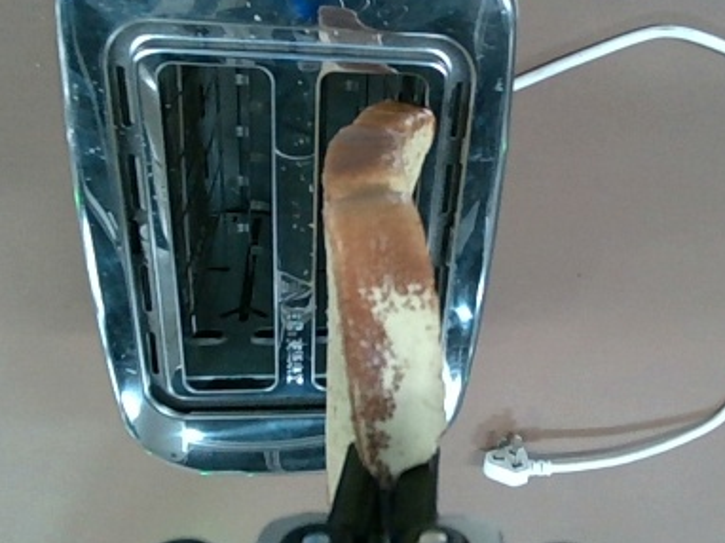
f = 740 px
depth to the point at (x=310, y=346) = 30.6 centimeters
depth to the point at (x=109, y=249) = 28.0 centimeters
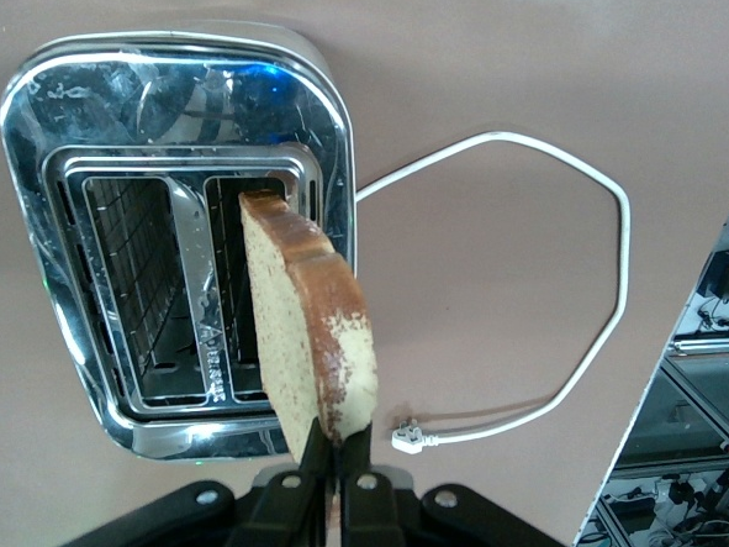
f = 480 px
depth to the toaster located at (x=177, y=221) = 22.4 centimeters
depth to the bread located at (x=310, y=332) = 14.2 centimeters
